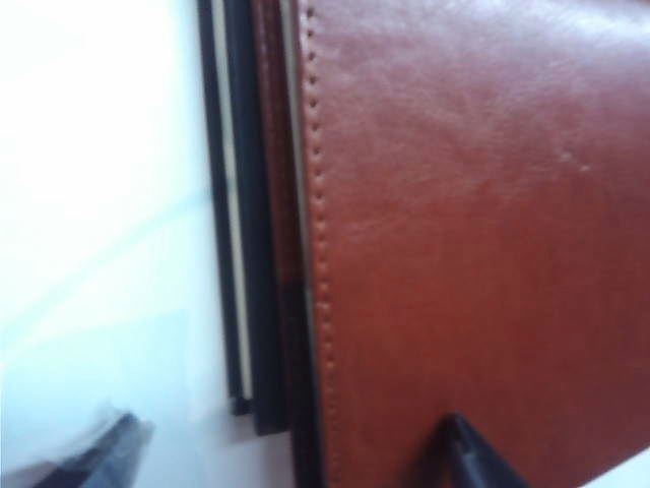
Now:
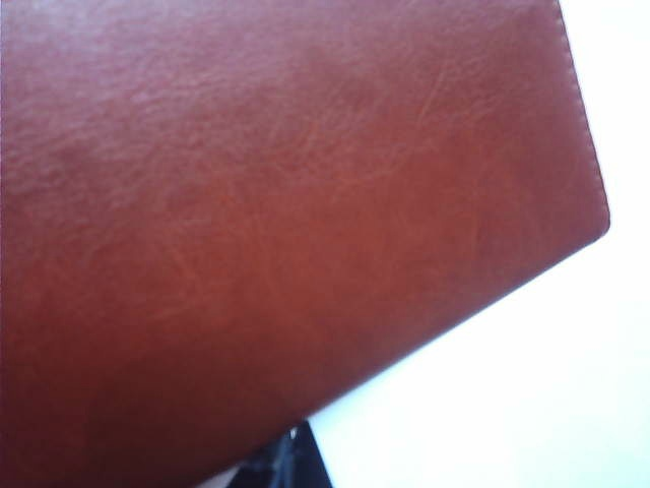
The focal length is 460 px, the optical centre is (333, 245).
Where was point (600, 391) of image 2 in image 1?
out of view
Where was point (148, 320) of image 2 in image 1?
[634, 366]
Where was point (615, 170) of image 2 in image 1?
out of view
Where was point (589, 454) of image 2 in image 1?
out of view
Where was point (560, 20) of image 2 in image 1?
out of view
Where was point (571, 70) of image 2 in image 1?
out of view
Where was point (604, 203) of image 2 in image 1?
out of view
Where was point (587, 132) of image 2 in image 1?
out of view
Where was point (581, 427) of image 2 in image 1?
out of view
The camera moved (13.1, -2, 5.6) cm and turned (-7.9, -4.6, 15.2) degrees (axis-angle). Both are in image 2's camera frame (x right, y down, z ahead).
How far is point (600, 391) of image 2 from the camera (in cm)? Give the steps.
Same point in image 1: out of view, so can't triangulate
Depth by eye ≈ 19.0 cm
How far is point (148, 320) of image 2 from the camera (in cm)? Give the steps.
Same point in image 1: (634, 366)
Lens distortion: small
Without the rotation = (634, 366) rotated by (7.9, 4.6, -15.2) degrees = (699, 215)
Shift in x = 699 − 148 = 551 px
Pixels from centre = 699 − 333 = 366 px
Depth = (focal length × move right − pixels from centre × move ahead) ÷ shift = (460 × 13.1 − 366 × 5.6) ÷ 551 = (6026 − 2049.6) ÷ 551 = 3976.4 ÷ 551 = 7.2 cm
